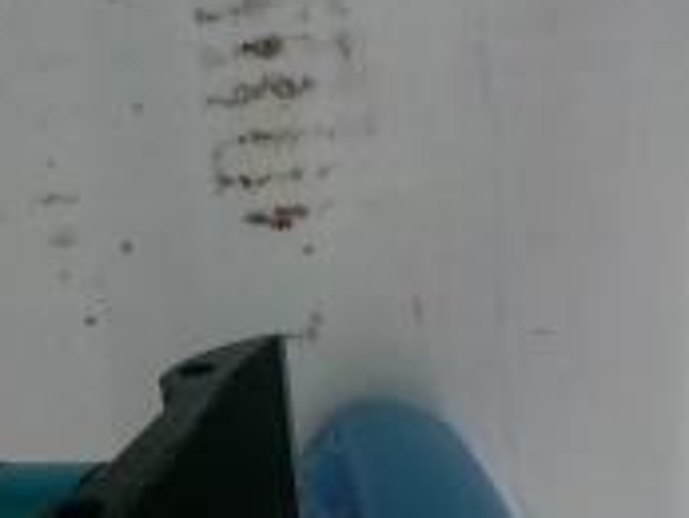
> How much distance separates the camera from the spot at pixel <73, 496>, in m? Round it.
Looks like 0.07 metres.
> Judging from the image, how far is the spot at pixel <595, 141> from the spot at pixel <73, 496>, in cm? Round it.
Approximately 22 centimetres.
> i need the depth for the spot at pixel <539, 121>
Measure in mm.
Estimated at 256 millimetres.
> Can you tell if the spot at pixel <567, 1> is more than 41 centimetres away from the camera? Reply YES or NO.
NO
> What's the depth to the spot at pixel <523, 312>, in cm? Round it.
Maybe 26 centimetres.
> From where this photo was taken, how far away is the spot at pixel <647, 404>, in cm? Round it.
Looks like 27 centimetres.
